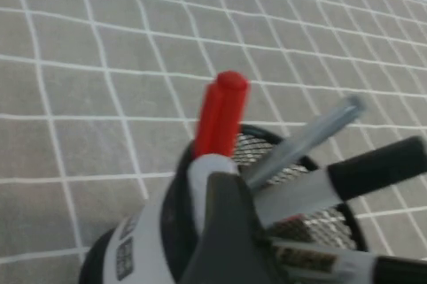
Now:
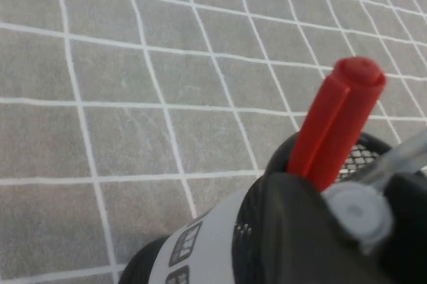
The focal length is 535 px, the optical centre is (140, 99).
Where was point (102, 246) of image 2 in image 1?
[70, 232]
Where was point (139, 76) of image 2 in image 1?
[101, 94]
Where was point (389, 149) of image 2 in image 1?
[281, 140]
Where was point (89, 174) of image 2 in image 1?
[58, 175]
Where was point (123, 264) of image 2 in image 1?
[88, 246]
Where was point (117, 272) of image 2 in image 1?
[83, 253]
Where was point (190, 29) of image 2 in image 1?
[146, 53]
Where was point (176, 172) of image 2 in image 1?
[133, 172]
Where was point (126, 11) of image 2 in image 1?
[89, 39]
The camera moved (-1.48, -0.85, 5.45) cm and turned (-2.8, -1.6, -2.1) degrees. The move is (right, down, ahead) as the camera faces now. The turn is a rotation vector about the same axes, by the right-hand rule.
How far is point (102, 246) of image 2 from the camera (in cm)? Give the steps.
Same point in image 1: (70, 232)
Lens distortion: small
With the camera's turn undone = (70, 232) rotated by (2.8, 1.6, 2.1) degrees = (82, 202)
Shift in y = 202 − 246 = -44 px
Pixels from centre = 202 − 99 = 103 px
Depth = (focal length × move down − pixels from centre × move ahead) / shift = (535 × (-0.85) − 103 × 5.45) / (-44) = (-454.75 − 561.35) / (-44) = -1016.1 / (-44) = 23.1 cm
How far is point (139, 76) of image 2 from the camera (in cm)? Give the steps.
Same point in image 1: (101, 94)
Lens distortion: small
With the camera's turn undone = (101, 94) rotated by (2.8, 1.6, 2.1) degrees = (117, 67)
Shift in x = 117 − 139 = -22 px
Pixels from centre = 117 − 140 = -23 px
Depth = (focal length × move right − pixels from centre × move ahead) / shift = (535 × (-1.48) − (-23) × 5.45) / (-22) = (-791.8 − (-125.35)) / (-22) = -666.45 / (-22) = 30.3 cm
